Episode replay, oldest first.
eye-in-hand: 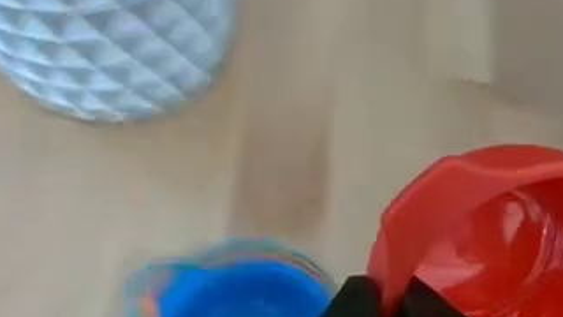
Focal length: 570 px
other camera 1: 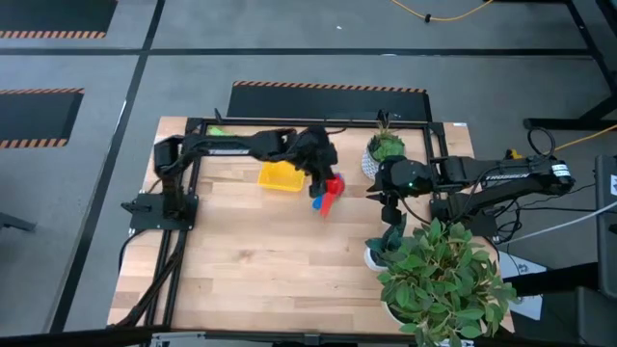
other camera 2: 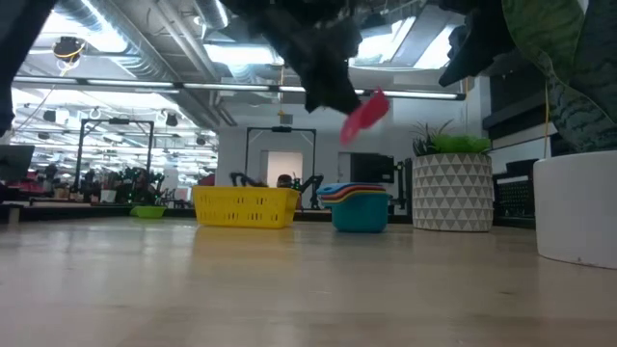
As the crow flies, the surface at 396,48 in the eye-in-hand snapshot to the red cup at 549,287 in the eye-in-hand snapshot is 23.4 cm.
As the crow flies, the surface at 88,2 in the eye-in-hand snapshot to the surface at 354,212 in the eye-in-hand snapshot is 15.8 cm.
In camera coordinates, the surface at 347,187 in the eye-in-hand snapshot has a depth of 30.2 cm.
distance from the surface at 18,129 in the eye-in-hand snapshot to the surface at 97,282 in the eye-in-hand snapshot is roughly 9.3 cm
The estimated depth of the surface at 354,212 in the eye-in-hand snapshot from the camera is 29.6 cm.
